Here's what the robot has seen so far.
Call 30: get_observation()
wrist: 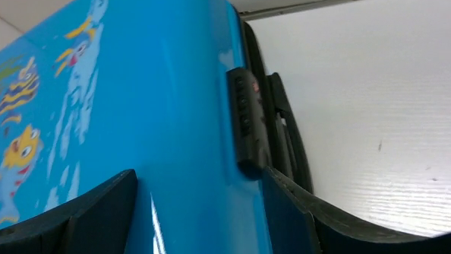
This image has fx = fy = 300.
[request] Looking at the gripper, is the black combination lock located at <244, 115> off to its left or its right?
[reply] Right.
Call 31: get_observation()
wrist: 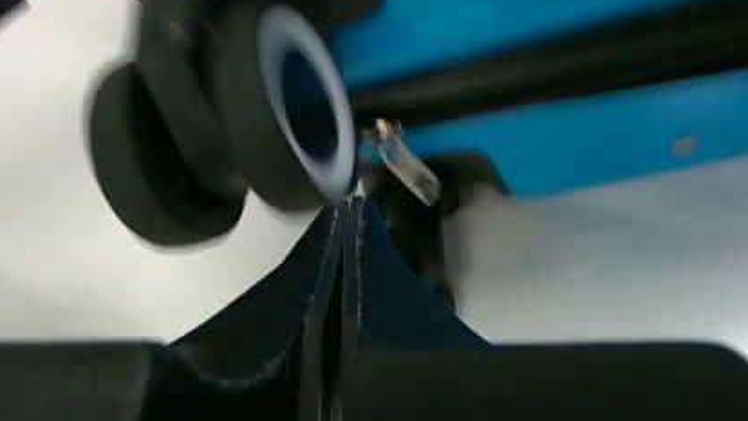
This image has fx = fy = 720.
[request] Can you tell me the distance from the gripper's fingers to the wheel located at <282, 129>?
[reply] Approx. 0.023 m.
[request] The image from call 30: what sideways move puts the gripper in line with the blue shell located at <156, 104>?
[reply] 0.024 m to the left.
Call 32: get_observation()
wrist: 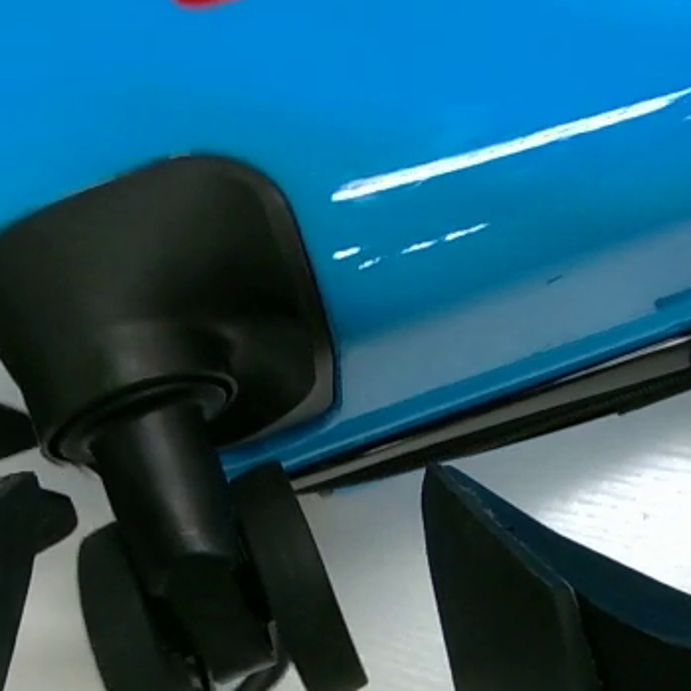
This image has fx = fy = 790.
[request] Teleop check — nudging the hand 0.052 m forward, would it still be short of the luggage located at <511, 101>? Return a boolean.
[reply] True
